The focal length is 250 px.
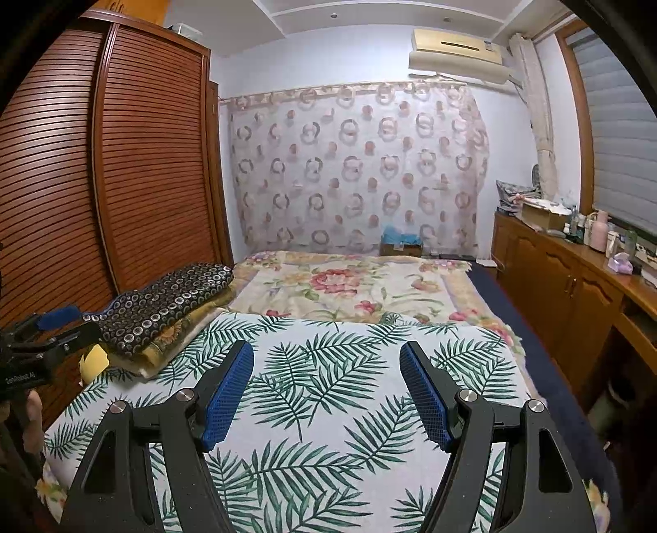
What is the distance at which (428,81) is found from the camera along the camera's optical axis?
4.753 feet

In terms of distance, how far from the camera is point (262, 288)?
43.61 inches

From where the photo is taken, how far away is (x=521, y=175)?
5.154ft

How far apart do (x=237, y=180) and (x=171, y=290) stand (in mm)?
1971

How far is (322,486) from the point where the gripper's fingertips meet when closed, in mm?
144

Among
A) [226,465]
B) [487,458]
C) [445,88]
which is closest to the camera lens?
[487,458]

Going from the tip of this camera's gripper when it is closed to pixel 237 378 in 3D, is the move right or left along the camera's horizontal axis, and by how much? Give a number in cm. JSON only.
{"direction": "left", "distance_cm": 3.6}

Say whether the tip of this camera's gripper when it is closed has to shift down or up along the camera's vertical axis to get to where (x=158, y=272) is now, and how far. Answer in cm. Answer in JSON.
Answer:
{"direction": "up", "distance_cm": 7.2}

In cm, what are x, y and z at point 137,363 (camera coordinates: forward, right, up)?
(29.0, -28.2, -12.4)

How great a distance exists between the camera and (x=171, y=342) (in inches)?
13.57

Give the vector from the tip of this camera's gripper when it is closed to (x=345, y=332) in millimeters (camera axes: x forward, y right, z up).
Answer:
(249, 30, -41)

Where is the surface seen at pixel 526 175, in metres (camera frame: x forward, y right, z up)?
(1.551, 1.751, 0.920)

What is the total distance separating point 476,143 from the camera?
1.56 meters

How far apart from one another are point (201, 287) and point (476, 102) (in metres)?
2.29

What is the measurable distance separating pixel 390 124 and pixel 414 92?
1.221ft

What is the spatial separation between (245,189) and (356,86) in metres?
1.34

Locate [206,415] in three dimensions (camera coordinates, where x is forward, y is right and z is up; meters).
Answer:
(0.065, -0.037, -0.042)

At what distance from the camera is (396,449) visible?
0.19 metres

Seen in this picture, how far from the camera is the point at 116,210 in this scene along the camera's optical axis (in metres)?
0.67

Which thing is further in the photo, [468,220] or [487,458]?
[468,220]

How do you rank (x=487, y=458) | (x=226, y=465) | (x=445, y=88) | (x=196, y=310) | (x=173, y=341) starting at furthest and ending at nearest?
(x=445, y=88) > (x=196, y=310) > (x=173, y=341) > (x=226, y=465) > (x=487, y=458)

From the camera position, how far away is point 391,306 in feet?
3.04

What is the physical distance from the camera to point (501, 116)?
1.41 meters

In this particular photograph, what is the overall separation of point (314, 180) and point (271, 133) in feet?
1.94

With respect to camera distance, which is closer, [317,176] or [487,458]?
[487,458]

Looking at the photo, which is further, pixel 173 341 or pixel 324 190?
pixel 324 190

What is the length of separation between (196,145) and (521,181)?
2.43m
